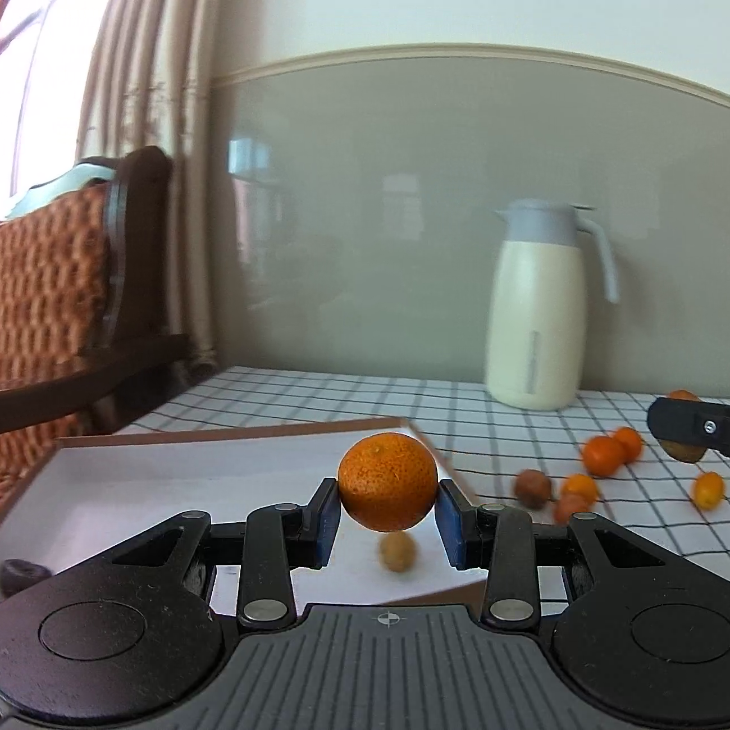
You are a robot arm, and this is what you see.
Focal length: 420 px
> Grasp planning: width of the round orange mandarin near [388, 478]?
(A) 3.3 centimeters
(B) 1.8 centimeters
A
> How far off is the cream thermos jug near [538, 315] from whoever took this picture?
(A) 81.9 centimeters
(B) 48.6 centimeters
B
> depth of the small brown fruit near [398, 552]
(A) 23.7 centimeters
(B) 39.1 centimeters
A
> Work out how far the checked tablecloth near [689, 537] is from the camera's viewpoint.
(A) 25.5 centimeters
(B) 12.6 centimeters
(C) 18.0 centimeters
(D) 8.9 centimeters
A
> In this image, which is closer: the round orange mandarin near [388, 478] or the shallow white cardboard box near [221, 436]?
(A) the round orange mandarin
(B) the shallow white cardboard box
A
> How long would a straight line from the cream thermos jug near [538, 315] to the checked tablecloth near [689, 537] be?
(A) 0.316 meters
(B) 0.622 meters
A
